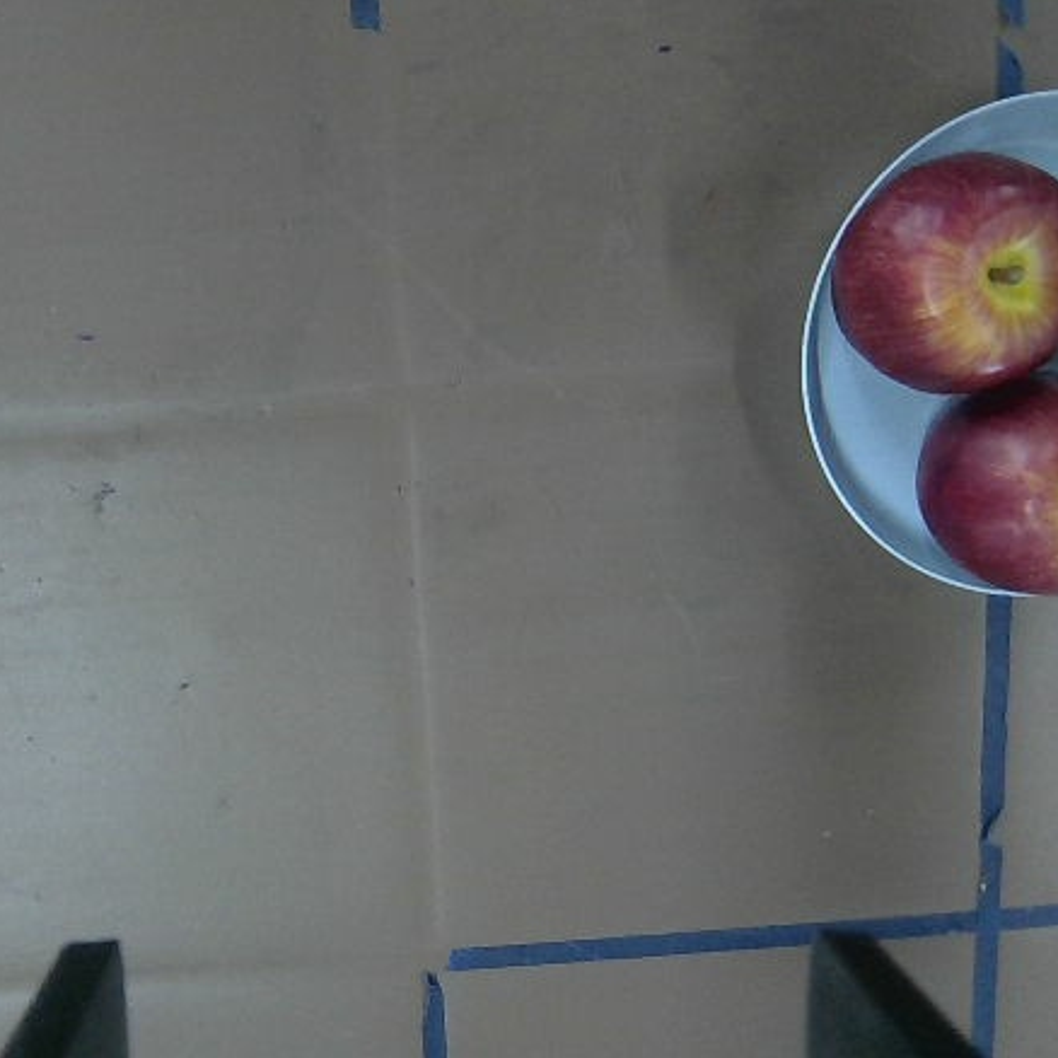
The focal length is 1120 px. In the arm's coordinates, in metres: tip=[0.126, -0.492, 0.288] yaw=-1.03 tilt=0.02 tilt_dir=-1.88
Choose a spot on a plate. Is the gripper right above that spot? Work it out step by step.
Plate: at (868, 423)
Where the gripper would land: (405, 622)
Offset right in the image ≈ 0.175 m
Offset up in the image ≈ 0.074 m
Image right, in the arm's axes = (cos(yaw), sin(yaw)) = (cos(-1.03), sin(-1.03)) = (0.515, -0.857)
Image up, in the arm's axes = (-sin(yaw), cos(yaw)) = (0.857, 0.515)
Move = offset right · image right + offset up · image up = 0.175 · (0.515, -0.857) + 0.074 · (0.857, 0.515) = (0.154, -0.112) m
Target = tip + move = (0.126, -0.492) + (0.154, -0.112) = (0.280, -0.604) m
Length of the move = √(0.154² + (-0.112)²) = 0.190 m
Lined up (within 0.02 m)? 0.190 ≥ 0.02, so no
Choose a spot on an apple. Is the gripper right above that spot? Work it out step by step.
Apple: at (965, 266)
Where the gripper would land: (405, 622)
Offset right in the image ≈ 0.177 m
Offset up in the image ≈ 0.124 m
Image right, in the arm's axes = (cos(yaw), sin(yaw)) = (cos(-1.03), sin(-1.03)) = (0.515, -0.857)
Image up, in the arm's axes = (-sin(yaw), cos(yaw)) = (0.857, 0.515)
Move = offset right · image right + offset up · image up = 0.177 · (0.515, -0.857) + 0.124 · (0.857, 0.515) = (0.197, -0.088) m
Target = tip + move = (0.126, -0.492) + (0.197, -0.088) = (0.323, -0.580) m
Length of the move = √(0.197² + (-0.088)²) = 0.216 m
Lined up (within 0.02 m)? 0.216 ≥ 0.02, so no
